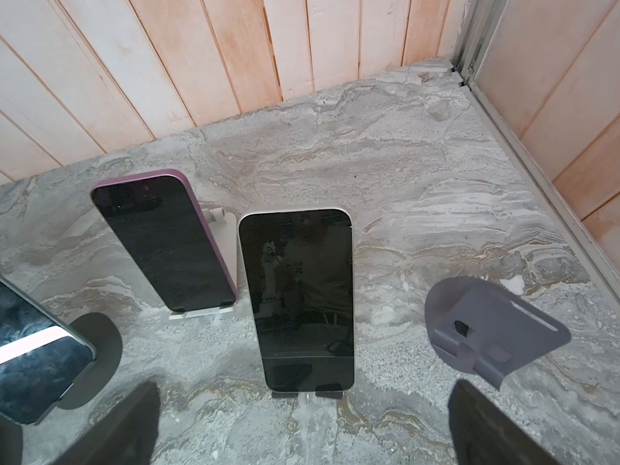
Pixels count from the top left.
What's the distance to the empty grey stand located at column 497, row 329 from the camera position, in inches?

Approx. 8.7 in

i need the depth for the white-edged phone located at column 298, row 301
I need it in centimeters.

Approx. 20.6 cm

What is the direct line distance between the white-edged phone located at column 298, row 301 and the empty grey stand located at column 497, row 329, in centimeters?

Approx. 14.3 cm

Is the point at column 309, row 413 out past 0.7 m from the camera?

No

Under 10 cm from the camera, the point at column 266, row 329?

No

